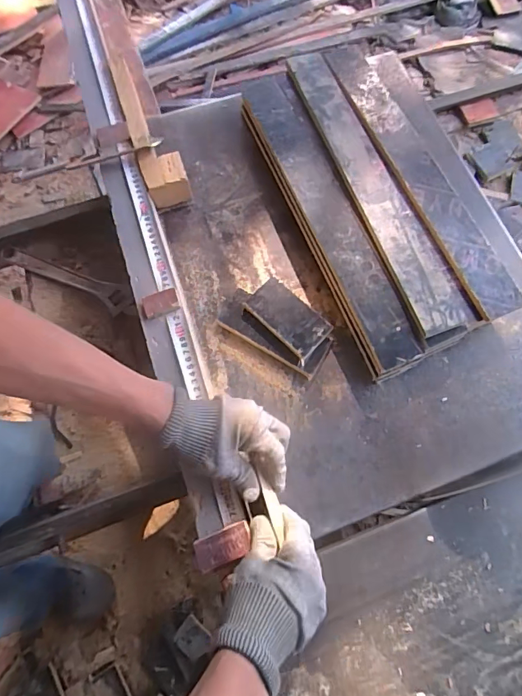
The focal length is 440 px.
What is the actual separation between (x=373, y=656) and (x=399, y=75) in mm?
891

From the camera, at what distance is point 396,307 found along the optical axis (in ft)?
1.90

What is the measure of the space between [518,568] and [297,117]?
0.70 metres

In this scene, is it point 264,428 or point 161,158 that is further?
point 161,158

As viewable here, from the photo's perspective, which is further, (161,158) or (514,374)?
(161,158)

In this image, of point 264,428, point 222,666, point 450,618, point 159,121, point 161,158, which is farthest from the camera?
point 159,121

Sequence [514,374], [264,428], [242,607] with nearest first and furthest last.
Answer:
[242,607]
[264,428]
[514,374]

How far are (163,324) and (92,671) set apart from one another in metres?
1.07

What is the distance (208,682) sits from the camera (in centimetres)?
35.6

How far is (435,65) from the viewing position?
5.348ft

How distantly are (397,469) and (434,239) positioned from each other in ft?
1.05

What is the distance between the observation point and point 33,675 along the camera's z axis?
120.4 centimetres

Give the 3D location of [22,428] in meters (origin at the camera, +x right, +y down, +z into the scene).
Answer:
(-0.331, 0.108, 0.645)

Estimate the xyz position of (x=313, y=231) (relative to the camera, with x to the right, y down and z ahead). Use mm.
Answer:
(78, -170, 623)

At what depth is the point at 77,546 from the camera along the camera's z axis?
1.28 metres

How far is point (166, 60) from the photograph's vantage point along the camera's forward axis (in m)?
1.64

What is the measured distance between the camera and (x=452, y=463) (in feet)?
1.87

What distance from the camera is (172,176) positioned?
2.122 ft

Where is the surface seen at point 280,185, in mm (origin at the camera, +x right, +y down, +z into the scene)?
(32, -254, 662)

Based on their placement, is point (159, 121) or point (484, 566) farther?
point (159, 121)

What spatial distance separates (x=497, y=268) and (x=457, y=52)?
61.82 inches

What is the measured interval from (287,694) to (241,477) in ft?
0.83

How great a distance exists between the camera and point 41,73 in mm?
1637
